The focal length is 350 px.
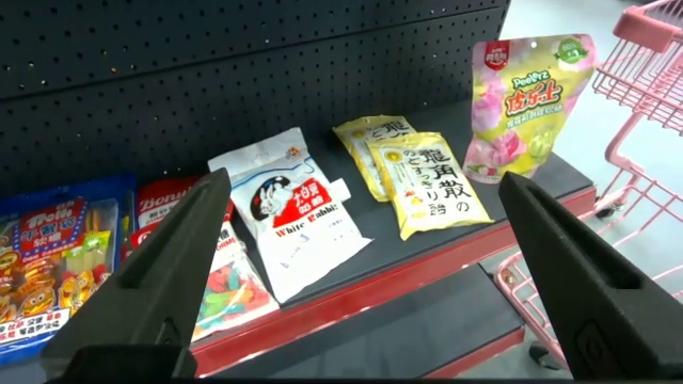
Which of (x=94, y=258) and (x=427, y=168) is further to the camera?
(x=427, y=168)

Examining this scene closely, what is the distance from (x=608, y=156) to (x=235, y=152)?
2.837 feet

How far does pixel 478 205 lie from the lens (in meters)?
0.497

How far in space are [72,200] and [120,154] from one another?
0.287 ft

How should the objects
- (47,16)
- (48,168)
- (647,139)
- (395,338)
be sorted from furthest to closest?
(647,139)
(395,338)
(48,168)
(47,16)

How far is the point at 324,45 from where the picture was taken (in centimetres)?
52.6

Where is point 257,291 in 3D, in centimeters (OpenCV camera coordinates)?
(-9.6, 10.8, 40.6)

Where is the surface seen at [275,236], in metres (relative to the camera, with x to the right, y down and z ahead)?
(-0.079, 0.045, 0.430)

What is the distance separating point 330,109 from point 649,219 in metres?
1.085

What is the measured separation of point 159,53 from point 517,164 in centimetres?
52.1

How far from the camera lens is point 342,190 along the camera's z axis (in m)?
0.497

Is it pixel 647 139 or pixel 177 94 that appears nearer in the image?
pixel 177 94

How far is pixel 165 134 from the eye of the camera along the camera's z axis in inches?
20.40

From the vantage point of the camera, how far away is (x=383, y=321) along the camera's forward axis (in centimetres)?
80.6

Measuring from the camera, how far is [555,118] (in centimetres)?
49.6

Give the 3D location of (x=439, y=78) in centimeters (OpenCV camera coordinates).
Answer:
(18.6, -22.8, 65.0)

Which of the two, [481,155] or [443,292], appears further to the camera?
[443,292]

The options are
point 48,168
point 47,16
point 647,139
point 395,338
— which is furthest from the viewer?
point 647,139

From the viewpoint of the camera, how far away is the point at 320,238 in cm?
43.9

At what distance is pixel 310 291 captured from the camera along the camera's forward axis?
42.0cm

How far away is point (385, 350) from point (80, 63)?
0.738m

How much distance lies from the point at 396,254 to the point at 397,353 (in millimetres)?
410

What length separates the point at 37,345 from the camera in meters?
0.348
